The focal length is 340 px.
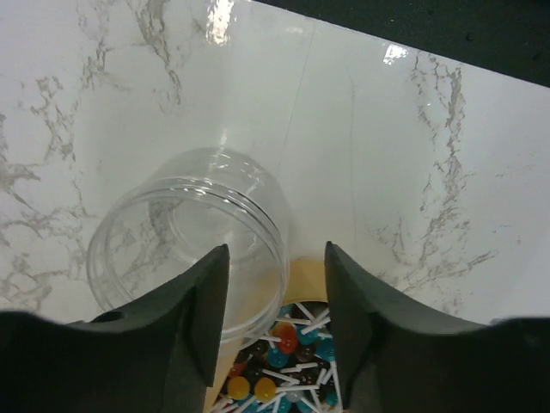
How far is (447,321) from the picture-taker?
0.066m

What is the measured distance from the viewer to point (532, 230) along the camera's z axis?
195mm

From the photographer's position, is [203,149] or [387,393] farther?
[203,149]

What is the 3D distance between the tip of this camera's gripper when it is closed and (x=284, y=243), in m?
0.050

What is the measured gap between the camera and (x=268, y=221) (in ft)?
0.634

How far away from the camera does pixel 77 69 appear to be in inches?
6.41

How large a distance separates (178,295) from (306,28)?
0.130m

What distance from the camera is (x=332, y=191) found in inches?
7.37

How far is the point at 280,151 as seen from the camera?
17.8cm

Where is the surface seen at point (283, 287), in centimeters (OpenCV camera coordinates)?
(0.2, 4.2, 17.6)

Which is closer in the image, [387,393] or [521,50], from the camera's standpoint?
[387,393]

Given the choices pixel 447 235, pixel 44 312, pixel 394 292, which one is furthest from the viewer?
pixel 44 312

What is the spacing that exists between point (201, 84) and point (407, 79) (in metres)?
0.101

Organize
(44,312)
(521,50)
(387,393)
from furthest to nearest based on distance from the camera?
1. (44,312)
2. (521,50)
3. (387,393)

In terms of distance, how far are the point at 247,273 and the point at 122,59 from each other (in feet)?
0.429

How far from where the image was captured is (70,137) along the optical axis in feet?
0.581

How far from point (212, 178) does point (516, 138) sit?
0.161 meters

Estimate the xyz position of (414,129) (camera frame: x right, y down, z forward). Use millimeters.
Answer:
(69, -40, 172)

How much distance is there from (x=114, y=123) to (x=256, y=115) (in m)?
0.074

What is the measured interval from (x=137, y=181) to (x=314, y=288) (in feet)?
0.369

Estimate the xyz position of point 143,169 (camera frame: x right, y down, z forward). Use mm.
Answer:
(-74, -21, 184)

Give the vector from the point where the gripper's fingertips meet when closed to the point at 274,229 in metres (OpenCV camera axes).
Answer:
(-0.001, -0.006, 0.046)

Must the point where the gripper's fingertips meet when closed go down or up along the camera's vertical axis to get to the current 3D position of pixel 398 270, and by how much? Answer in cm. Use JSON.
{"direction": "down", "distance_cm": 2.0}

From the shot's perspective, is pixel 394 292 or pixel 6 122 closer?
pixel 394 292

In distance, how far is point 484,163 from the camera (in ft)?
0.587

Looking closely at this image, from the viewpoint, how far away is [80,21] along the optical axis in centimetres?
15.4

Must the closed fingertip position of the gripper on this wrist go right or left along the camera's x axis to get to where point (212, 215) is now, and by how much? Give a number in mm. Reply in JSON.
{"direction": "left", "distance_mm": 37}
